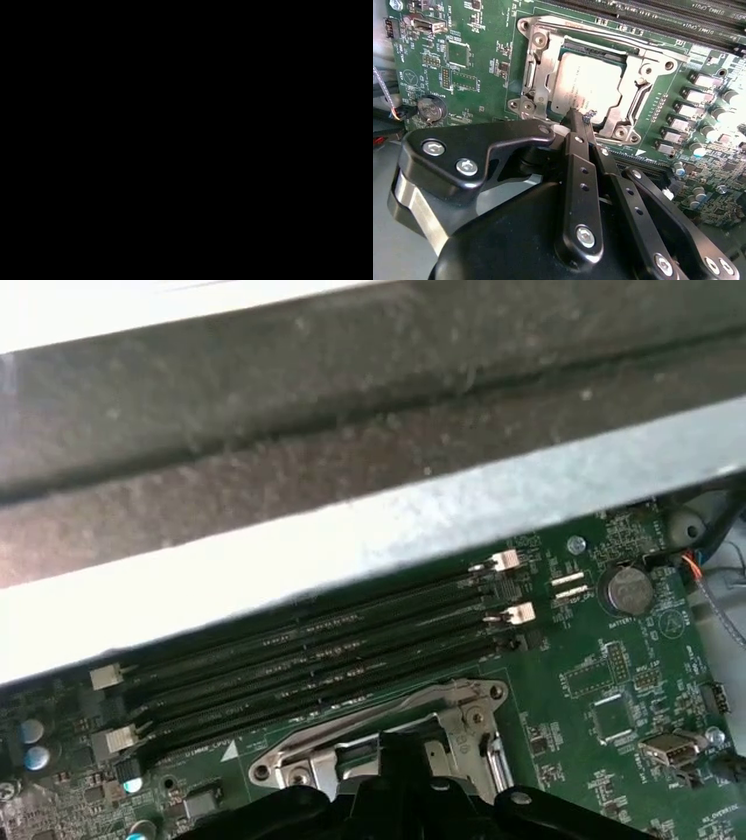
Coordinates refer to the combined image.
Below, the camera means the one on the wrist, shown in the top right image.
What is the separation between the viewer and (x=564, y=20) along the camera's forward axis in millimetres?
139

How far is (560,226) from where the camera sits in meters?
0.07

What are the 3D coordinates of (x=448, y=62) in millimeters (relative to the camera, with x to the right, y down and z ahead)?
(-80, -55, 167)

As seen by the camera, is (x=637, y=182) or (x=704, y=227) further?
(x=704, y=227)

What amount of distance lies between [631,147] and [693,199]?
0.07 metres

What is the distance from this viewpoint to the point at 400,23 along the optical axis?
6.21 inches

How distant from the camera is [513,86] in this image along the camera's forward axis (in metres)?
0.17

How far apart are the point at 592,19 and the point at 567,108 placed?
59 millimetres

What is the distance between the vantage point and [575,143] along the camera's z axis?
112 millimetres

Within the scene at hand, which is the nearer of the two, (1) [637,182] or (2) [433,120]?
(1) [637,182]

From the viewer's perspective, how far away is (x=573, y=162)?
9.3 centimetres

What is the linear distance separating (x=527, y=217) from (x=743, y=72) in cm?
15.4

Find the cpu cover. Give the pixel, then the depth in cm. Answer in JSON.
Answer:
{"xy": [629, 82], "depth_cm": 14.6}

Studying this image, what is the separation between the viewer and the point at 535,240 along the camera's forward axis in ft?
0.21

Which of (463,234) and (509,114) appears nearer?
(463,234)

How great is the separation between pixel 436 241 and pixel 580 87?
0.387 feet

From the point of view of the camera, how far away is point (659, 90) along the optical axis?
0.15 metres

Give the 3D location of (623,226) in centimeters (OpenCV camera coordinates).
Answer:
(2.2, 3.0, 7.9)
